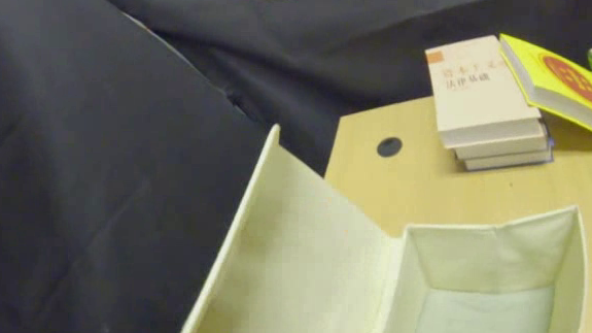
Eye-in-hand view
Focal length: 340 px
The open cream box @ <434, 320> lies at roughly 38.1cm from the camera.
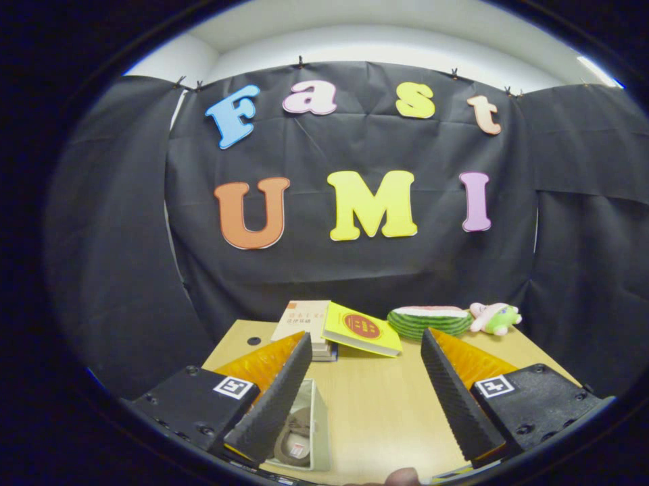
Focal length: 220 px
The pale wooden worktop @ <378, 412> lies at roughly 37.7cm from the camera.
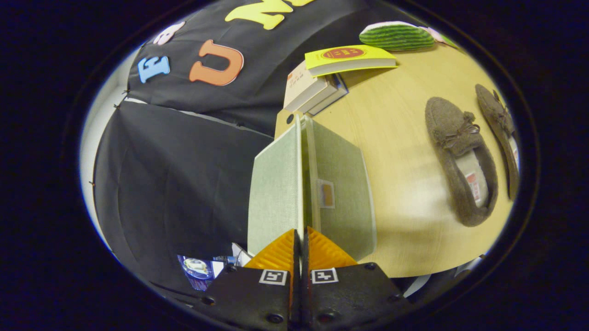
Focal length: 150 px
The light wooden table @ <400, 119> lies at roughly 25.9cm from the camera.
